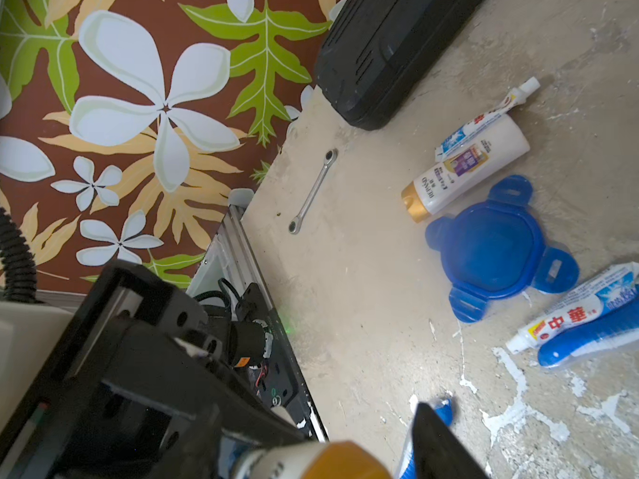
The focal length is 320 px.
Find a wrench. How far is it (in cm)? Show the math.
Pixel: (294, 226)
Edge pixels: (291, 233), (334, 149)
Apparent size = √((334 − 291)² + (233 − 149)²) = 94 px
Physical size ≈ 14.0 cm
Depth = focal length × physical size / apparent size = 320 × 14.0 / 94 = 47.7 cm
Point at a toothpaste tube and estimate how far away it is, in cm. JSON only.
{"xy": [613, 287], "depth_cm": 22.1}
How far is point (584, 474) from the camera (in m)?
0.223
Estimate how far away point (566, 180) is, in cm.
26.3
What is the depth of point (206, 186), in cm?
64.5
